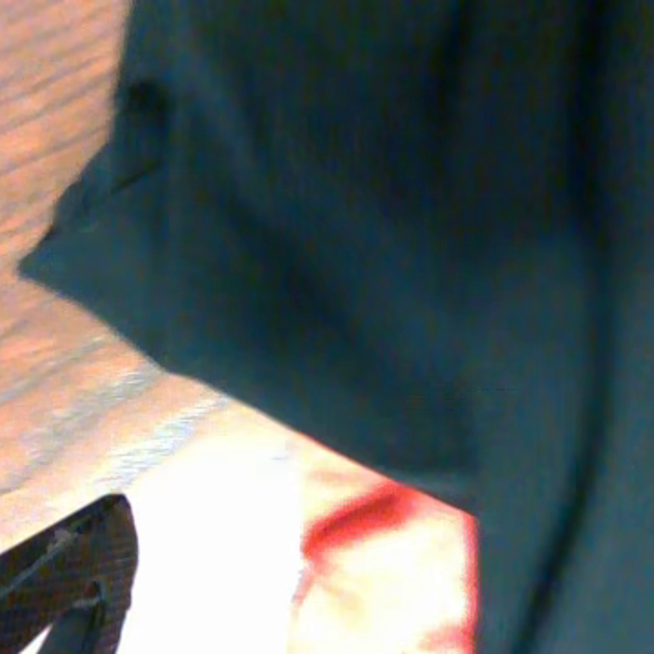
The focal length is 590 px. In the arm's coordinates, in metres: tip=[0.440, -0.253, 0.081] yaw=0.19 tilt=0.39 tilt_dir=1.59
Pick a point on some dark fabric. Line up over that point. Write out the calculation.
Dark fabric: at (553, 238)
Where the gripper would land: (378, 433)
Offset right in the picture ≈ 0.049 m
Offset up in the picture ≈ 0.057 m
Picture right, in the arm's axes = (cos(yaw), sin(yaw)) = (cos(0.19), sin(0.19)) = (0.982, 0.189)
Picture up, in the arm's axes = (-sin(yaw), cos(yaw)) = (-0.189, 0.982)
Move = offset right × picture right + offset up × picture up = 0.049 × (0.982, 0.189) + 0.057 × (-0.189, 0.982) = (0.037, 0.065) m
Target = tip + move = (0.440, -0.253) + (0.037, 0.065) = (0.477, -0.188) m
Length of the move = √(0.037² + 0.065²) = 0.075 m
Lined up already (within 0.02 m)? 0.075 ≥ 0.02, so no
